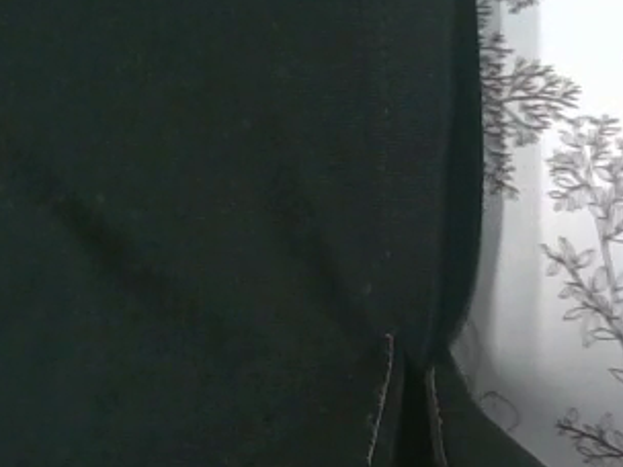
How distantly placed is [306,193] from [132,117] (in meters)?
0.04

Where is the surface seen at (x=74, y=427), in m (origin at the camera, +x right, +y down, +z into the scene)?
(-0.048, 0.040, 0.170)

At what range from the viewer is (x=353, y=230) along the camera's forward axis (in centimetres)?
15.0

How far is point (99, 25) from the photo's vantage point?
168 mm

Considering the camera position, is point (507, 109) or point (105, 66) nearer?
point (507, 109)

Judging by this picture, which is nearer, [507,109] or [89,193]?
[507,109]

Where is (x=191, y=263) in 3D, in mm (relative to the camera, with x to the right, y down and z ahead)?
(-23, 6, 162)

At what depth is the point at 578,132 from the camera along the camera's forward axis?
0.454 ft

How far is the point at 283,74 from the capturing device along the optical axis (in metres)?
0.15

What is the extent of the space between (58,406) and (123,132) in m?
0.06

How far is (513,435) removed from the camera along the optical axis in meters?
0.15

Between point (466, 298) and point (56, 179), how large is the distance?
8.7 centimetres

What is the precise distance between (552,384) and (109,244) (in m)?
0.09

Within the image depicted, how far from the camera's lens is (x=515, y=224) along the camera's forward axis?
5.66 inches

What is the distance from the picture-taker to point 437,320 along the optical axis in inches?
5.67

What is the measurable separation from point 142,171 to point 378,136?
49 mm

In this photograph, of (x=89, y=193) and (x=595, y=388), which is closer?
(x=595, y=388)

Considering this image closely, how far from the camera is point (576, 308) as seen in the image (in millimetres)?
140

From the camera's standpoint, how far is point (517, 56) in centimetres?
14.2

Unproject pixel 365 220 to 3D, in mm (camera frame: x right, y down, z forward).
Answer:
(10, -2, 149)

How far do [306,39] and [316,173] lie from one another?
2.5cm
